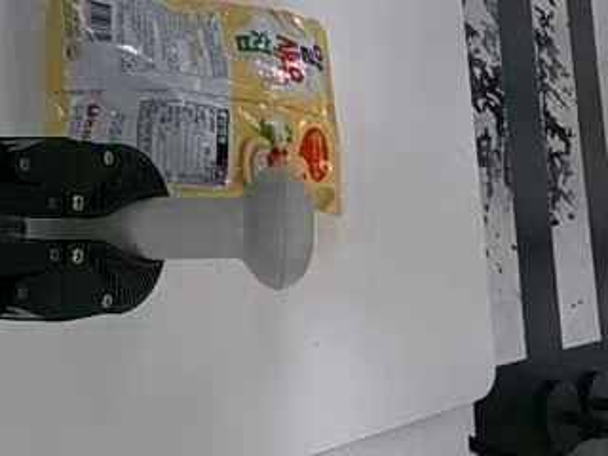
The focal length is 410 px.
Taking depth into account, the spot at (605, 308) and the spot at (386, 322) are 2503 mm apart.
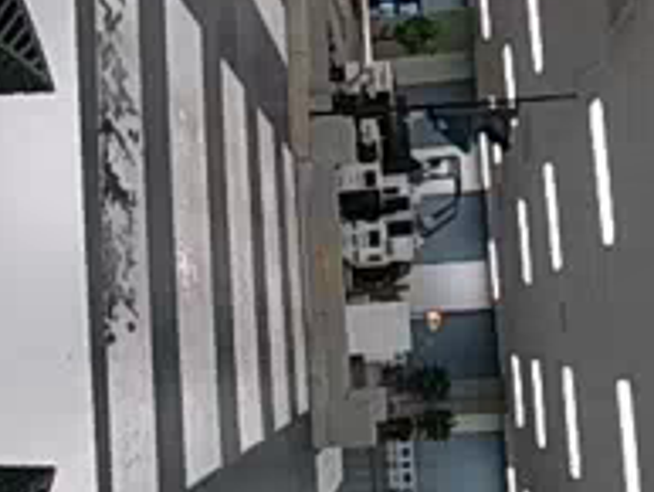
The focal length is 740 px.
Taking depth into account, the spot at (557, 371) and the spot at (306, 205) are 4023 mm apart.
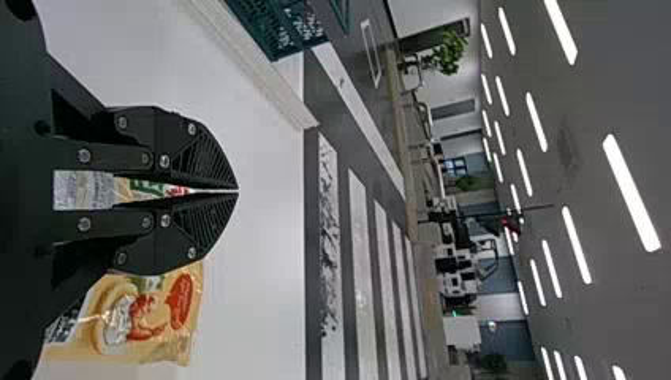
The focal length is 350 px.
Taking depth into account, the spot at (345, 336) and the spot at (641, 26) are 3607 mm apart.
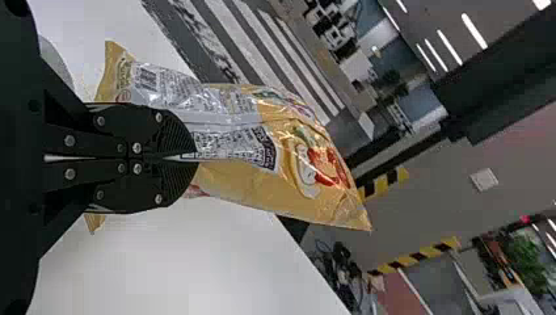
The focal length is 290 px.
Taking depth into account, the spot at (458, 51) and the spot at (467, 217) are 6231 mm apart.
